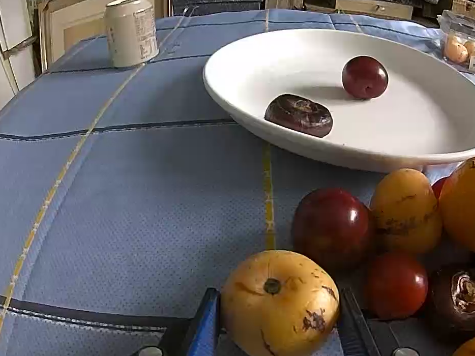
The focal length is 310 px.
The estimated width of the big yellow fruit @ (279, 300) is 0.041 meters.
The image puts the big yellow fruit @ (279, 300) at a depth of 0.100 meters.
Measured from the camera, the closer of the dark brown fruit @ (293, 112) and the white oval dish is the dark brown fruit.
